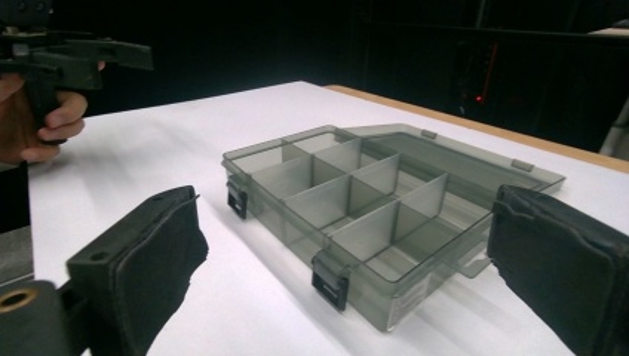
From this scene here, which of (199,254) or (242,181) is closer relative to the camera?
(199,254)

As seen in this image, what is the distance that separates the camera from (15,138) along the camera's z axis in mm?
324

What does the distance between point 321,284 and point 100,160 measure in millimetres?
315

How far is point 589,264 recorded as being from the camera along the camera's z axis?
0.06 metres

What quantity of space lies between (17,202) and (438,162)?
140.5 centimetres

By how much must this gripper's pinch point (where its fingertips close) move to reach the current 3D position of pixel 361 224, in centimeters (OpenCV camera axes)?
(2.2, 2.4, 9.9)

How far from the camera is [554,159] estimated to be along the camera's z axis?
396 mm

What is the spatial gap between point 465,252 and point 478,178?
0.529 feet

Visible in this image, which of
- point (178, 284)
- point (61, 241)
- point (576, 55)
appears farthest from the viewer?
point (576, 55)

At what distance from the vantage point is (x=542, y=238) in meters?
0.07

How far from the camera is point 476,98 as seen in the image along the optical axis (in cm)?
120.1

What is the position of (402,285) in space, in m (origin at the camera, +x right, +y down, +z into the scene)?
(0.043, 0.053, 0.158)

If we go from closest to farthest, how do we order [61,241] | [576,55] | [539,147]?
[61,241] < [539,147] < [576,55]

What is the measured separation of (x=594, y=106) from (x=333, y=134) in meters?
1.31

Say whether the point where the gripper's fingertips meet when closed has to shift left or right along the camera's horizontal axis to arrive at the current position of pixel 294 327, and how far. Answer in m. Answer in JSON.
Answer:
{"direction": "left", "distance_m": 0.020}

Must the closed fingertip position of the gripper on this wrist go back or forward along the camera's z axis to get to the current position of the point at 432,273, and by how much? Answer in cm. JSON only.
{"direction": "forward", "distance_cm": 7.4}

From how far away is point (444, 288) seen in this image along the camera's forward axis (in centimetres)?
21.2

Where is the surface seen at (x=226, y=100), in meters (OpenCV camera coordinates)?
(-0.160, -0.142, 0.589)

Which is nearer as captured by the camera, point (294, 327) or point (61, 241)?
point (294, 327)

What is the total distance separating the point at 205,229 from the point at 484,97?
1.26m

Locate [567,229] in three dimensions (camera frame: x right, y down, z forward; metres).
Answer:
(0.052, 0.011, 0.066)

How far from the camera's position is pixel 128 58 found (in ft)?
1.12

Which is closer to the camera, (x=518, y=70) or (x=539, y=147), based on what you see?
(x=539, y=147)

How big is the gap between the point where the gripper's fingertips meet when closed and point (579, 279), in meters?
0.07

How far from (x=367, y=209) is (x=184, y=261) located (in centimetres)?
19.0

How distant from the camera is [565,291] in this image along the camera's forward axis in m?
0.07

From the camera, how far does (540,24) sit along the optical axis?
105.3 cm
